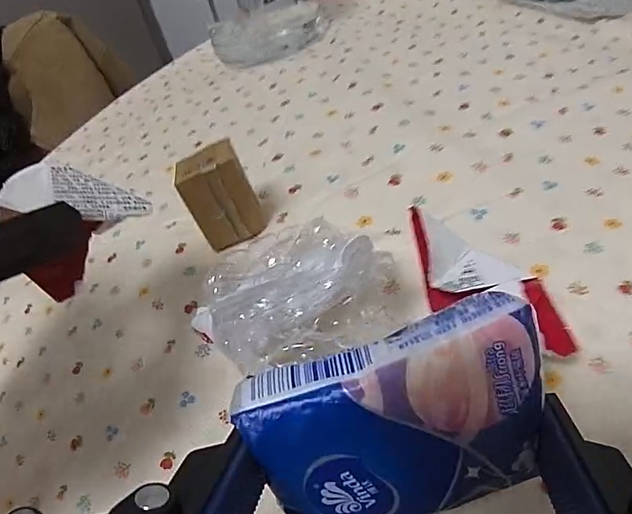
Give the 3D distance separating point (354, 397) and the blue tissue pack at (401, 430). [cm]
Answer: 1.3 cm
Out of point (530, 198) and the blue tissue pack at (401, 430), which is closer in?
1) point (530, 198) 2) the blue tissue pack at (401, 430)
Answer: 2)
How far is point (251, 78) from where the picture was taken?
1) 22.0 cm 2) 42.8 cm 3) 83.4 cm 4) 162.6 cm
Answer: 2)
